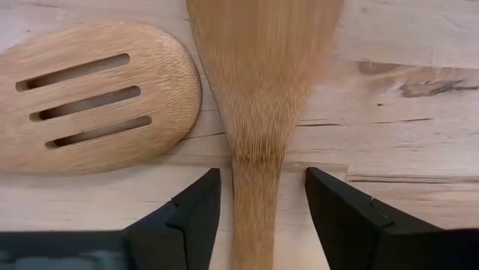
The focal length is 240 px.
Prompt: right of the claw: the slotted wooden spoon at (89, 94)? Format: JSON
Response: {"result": false}

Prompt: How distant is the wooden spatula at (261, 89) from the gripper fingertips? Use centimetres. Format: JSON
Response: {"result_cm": 4.3}

